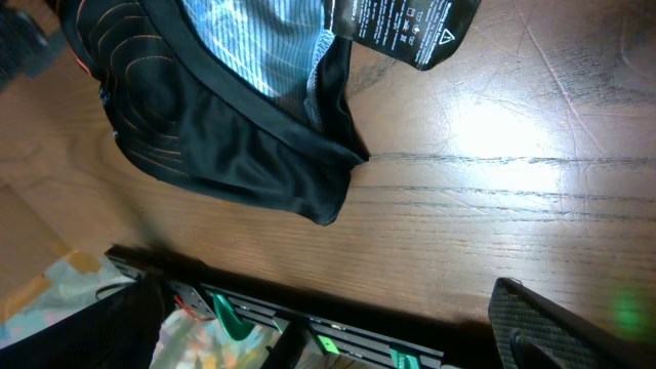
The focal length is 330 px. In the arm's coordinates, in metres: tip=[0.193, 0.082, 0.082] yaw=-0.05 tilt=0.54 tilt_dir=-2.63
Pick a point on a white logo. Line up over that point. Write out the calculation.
White logo: pixel (447, 37)
Going straight down, the gripper lands at: (419, 137)
Error right in the picture: about 0.003 m
Error up in the picture: about 0.048 m
Picture right, in the arm's axes = (cos(yaw), sin(yaw)) = (cos(-0.05), sin(-0.05)) = (0.999, -0.050)
Picture up, in the arm's axes = (-sin(yaw), cos(yaw)) = (0.050, 0.999)
Move = error right * picture right + error up * picture up = 0.003 * (0.999, -0.050) + 0.048 * (0.050, 0.999) = (0.005, 0.048) m
Target = tip + move = (0.193, 0.082) + (0.005, 0.048) = (0.198, 0.130) m
Distance to move = sqrt(0.005^2 + 0.048^2) = 0.048 m
Lined up to begin with (within 0.02 m)? 0.048 >= 0.02, so no
